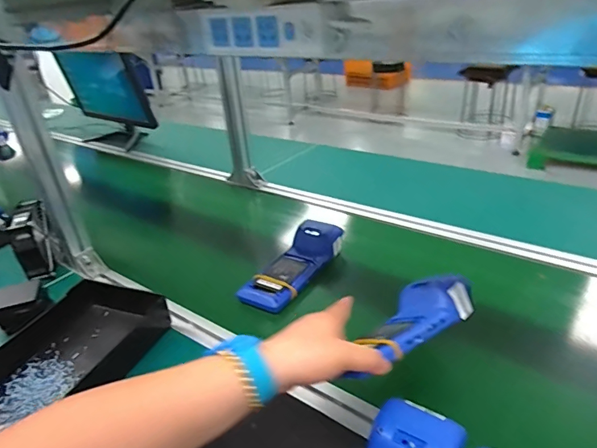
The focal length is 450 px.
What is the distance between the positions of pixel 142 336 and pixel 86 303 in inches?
3.98

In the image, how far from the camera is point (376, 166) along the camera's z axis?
3.998 feet

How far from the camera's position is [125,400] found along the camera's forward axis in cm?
35.5

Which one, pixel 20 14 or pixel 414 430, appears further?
pixel 20 14

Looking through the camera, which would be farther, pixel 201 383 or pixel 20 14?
pixel 20 14

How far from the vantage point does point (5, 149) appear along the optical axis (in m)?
1.646

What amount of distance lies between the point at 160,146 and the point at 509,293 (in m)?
1.308

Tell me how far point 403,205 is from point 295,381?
0.841m

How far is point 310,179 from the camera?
1.227 metres

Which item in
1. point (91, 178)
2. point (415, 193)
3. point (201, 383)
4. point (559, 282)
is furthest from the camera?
point (91, 178)

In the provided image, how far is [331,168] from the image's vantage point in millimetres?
1252

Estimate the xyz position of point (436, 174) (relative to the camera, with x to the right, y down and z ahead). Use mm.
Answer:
(345, -122, 1129)

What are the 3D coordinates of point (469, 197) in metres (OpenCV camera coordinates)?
(0.409, -0.062, 1.077)

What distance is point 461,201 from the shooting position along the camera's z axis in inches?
42.81

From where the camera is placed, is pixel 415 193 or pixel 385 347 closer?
pixel 385 347

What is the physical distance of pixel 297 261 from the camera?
0.774 meters

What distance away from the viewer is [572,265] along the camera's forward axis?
682mm

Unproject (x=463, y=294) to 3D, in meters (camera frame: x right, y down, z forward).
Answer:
(0.202, 0.087, 0.551)

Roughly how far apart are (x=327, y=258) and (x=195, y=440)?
0.448 meters

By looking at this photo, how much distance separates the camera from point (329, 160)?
1.276m

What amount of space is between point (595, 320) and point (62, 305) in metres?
0.755

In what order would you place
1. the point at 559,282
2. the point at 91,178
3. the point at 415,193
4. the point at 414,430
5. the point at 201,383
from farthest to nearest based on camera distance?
the point at 91,178 > the point at 415,193 > the point at 559,282 > the point at 414,430 > the point at 201,383

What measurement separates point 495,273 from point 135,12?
0.705m
